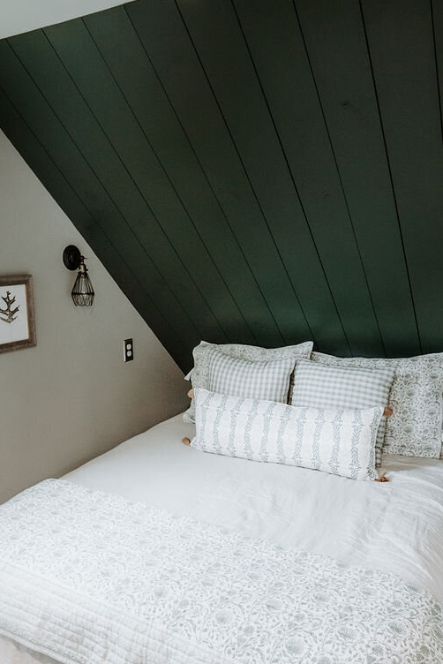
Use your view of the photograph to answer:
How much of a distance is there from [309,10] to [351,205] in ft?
2.24

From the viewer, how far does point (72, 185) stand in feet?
8.26

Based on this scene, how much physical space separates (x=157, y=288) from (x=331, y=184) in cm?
119

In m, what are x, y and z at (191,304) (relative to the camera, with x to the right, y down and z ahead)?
(-0.16, -0.14, 2.96)

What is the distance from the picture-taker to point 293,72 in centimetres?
178

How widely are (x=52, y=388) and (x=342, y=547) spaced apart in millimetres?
1592

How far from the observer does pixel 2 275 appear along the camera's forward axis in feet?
7.81

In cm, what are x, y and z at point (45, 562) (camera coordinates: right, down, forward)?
(-50, 66, 157)

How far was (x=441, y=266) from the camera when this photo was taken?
218 centimetres

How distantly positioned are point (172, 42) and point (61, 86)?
20.5 inches

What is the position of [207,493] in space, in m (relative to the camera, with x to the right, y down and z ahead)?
(-0.05, 0.59, 2.01)

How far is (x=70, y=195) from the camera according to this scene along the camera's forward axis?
101 inches

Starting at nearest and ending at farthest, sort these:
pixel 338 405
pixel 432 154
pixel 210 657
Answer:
pixel 210 657, pixel 432 154, pixel 338 405

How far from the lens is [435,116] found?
5.74 ft

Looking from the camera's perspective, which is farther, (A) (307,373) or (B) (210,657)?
(A) (307,373)

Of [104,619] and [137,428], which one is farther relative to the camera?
[137,428]

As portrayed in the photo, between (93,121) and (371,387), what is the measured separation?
5.04 ft

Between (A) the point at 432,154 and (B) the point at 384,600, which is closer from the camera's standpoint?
(B) the point at 384,600

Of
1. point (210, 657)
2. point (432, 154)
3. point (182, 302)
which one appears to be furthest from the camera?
point (182, 302)

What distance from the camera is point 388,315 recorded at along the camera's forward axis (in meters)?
2.49

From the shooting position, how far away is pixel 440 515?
185cm

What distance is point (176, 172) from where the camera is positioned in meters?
2.25

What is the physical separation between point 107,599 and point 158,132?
1.59 m
